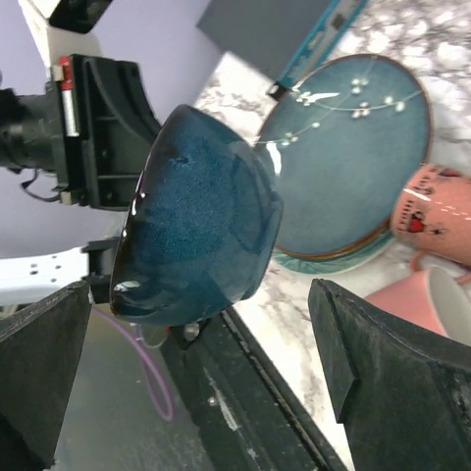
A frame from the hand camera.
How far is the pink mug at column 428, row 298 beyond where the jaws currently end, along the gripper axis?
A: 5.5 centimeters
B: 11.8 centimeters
A: 5.5 centimeters
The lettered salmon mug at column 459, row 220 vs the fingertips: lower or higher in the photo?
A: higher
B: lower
A: higher
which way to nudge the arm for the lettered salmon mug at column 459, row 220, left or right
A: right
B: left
A: right
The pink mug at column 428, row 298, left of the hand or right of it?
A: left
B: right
B: right
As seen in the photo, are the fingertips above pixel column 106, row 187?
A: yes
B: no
B: no
